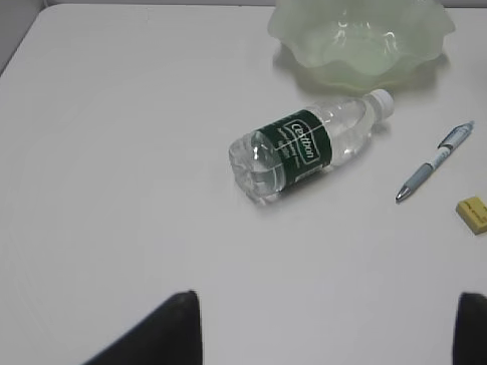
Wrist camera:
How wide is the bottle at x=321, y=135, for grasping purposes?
~5.5 cm
